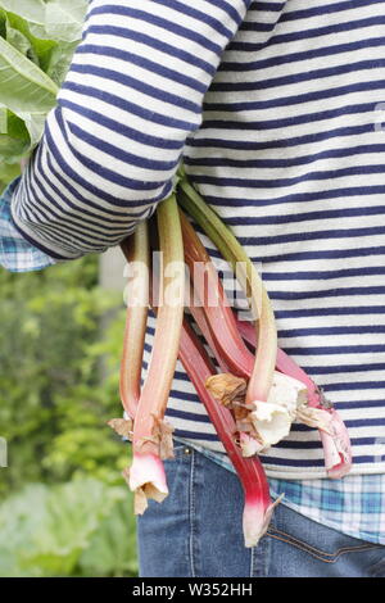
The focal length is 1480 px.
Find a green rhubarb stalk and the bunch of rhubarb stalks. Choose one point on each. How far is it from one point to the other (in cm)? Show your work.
Green rhubarb stalk: at (248, 286), depth ≈ 145.4 cm
Bunch of rhubarb stalks: at (225, 382), depth ≈ 137.8 cm
Offset across the image ≈ 9.4 cm
Depth offset = 145.4 − 137.8 = 7.6 cm
Distance = √(offset across the image² + depth offset²) = √(9.4² + 7.6²) = 12.1 cm
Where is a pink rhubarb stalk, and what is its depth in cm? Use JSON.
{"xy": [159, 367], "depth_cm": 140.7}
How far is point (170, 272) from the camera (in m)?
1.448
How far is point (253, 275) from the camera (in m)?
1.452
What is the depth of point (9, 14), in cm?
147.6
